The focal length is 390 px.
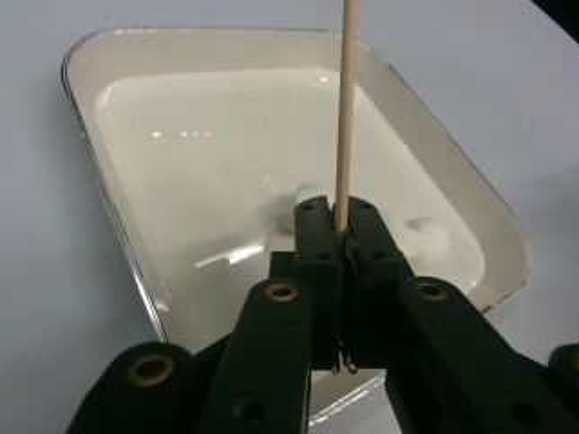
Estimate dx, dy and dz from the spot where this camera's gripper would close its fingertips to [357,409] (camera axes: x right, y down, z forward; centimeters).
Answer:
(1.0, 5.1, 0.6)

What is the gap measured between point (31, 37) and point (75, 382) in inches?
5.43

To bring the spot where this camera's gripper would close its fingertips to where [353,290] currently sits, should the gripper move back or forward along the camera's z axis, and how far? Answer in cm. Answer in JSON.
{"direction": "back", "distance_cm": 3.6}

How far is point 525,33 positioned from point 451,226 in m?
0.295

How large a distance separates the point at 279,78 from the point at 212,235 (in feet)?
0.319

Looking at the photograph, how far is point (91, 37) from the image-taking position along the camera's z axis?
0.141 metres

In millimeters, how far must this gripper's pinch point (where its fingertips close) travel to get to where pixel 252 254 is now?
33

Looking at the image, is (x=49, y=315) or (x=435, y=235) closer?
(x=49, y=315)

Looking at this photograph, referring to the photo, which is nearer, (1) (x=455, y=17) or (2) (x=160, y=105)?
(2) (x=160, y=105)

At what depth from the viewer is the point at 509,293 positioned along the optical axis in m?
0.142

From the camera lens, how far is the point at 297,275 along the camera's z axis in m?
0.078

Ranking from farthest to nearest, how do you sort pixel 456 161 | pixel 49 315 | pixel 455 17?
pixel 455 17 → pixel 456 161 → pixel 49 315

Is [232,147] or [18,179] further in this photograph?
[232,147]

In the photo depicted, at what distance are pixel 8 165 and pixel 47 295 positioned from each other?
0.048m

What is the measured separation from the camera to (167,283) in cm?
12.1

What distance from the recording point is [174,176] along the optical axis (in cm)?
14.2

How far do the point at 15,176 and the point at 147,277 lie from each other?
0.181 ft

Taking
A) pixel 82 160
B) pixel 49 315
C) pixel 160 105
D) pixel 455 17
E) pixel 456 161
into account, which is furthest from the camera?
pixel 455 17

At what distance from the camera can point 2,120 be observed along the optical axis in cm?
13.4

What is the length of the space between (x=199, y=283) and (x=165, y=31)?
0.103 m

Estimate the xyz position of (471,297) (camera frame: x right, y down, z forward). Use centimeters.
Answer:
(7.3, 3.3, 15.7)

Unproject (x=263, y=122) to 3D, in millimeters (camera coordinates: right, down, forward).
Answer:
(-11, -42, 173)

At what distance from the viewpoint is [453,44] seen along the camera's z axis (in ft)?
0.953

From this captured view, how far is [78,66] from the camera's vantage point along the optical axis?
0.448ft

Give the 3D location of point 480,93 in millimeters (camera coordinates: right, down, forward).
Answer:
(129, -84, 262)

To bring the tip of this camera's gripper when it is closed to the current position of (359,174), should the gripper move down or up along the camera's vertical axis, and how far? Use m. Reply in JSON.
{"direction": "up", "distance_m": 0.027}

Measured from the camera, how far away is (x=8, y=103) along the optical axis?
0.453ft
